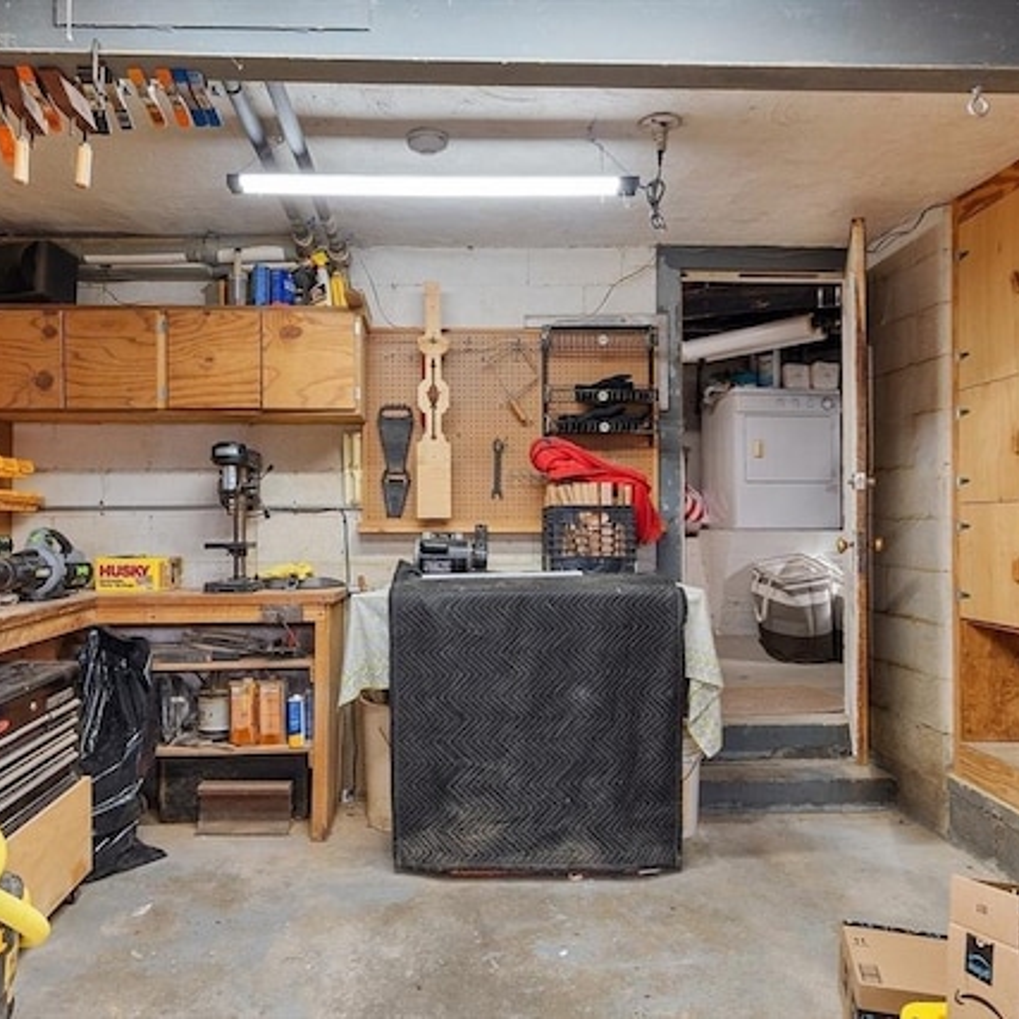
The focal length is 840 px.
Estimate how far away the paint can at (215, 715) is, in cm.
340.4
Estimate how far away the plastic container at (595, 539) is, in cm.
358.0
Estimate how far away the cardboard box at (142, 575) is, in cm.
338.5
